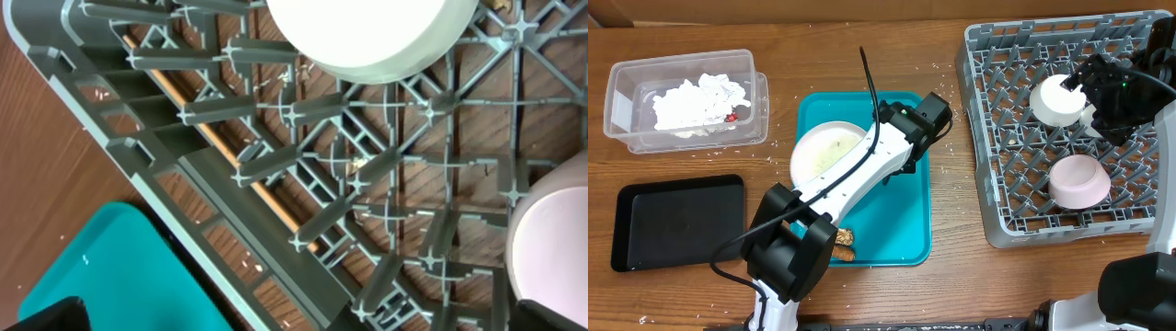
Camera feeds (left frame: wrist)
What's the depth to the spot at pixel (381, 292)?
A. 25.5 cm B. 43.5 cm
A. 25.5 cm
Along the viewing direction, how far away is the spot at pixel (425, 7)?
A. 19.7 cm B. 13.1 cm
A. 19.7 cm
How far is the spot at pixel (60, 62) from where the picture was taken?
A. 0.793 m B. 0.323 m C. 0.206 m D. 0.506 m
B. 0.323 m
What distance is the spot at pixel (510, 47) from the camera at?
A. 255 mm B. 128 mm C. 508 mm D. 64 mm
A. 255 mm
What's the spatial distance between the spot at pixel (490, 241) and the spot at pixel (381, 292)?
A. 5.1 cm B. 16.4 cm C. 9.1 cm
C. 9.1 cm
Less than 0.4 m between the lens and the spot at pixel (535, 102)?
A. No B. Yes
B. Yes
